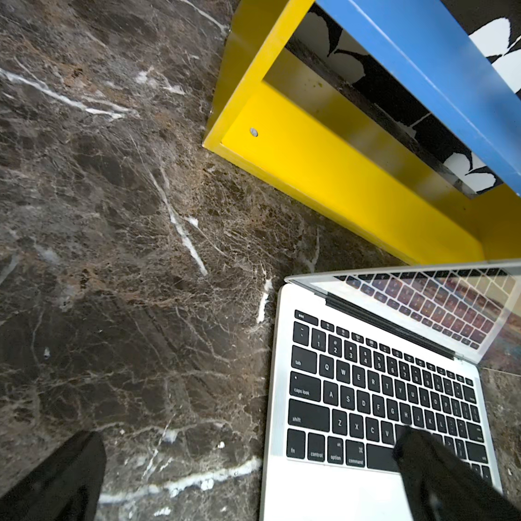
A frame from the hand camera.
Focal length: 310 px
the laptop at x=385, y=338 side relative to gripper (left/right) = Right.
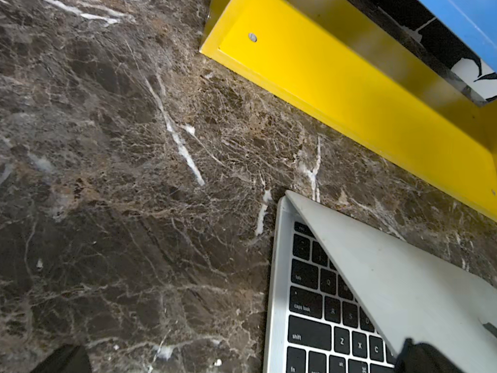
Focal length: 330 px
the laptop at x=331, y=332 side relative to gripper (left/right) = Right.
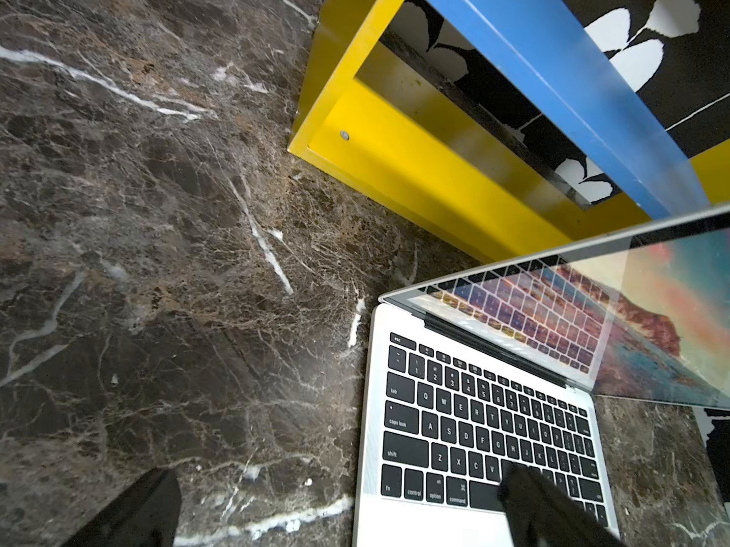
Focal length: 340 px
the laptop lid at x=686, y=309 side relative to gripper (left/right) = Right.
